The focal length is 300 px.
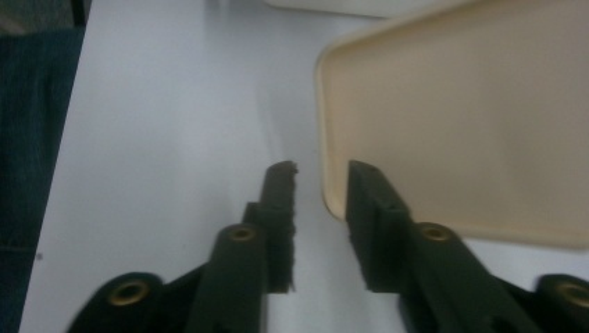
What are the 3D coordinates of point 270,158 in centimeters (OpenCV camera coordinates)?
(-1.4, -0.4, 18.1)

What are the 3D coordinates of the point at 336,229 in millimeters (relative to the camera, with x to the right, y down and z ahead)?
(24, 36, 170)

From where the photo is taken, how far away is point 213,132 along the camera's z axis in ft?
0.599

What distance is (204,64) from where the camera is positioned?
0.664ft

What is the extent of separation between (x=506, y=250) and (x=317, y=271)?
0.393ft

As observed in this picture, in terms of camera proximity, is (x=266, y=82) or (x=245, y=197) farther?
(x=266, y=82)

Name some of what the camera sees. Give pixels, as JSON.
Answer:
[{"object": "case", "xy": [488, 125]}]

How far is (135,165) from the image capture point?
0.549ft

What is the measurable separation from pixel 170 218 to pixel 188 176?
0.081 feet

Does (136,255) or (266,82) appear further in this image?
(266,82)

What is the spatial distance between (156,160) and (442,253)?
0.154 meters

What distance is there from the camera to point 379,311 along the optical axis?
0.515ft

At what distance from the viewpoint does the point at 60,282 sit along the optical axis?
14.0 centimetres

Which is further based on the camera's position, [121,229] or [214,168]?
[214,168]

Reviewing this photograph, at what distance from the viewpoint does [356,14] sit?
0.240m

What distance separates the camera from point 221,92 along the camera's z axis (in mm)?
195

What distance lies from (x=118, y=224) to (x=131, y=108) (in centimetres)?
7.0

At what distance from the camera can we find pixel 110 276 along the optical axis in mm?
144
